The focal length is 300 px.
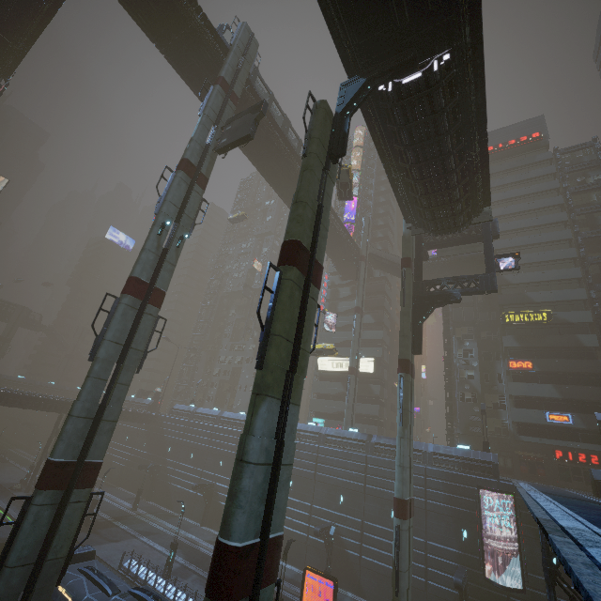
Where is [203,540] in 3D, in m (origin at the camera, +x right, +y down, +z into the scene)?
(-11.19, 27.62, 34.59)

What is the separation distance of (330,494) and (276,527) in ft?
95.6

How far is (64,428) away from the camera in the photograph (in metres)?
13.4

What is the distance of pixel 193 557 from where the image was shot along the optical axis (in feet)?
98.8

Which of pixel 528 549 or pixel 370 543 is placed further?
pixel 370 543

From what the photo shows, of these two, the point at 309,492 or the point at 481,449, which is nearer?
the point at 309,492

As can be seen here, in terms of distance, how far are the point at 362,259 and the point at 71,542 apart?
43306 millimetres

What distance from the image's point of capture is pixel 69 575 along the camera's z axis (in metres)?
16.7

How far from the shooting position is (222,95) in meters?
23.3

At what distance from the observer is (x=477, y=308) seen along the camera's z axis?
147 feet

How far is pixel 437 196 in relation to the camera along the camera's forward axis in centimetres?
1930

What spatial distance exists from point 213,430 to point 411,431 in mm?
32922

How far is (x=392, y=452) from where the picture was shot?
32.0 metres

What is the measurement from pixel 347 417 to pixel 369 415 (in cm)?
1027

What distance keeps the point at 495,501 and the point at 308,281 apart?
28751mm

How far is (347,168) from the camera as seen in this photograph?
28188 mm

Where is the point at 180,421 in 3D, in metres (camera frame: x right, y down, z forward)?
(-19.62, 19.78, 49.25)

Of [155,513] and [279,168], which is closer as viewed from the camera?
[279,168]

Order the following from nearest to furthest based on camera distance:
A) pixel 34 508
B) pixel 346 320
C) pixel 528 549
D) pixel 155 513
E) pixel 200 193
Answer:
1. pixel 34 508
2. pixel 200 193
3. pixel 528 549
4. pixel 155 513
5. pixel 346 320

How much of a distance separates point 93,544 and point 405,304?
122ft

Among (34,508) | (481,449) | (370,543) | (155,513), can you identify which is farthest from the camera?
(155,513)

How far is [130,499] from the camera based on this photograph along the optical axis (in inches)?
1769

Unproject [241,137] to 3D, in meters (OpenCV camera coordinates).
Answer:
(-3.91, -10.85, 20.02)
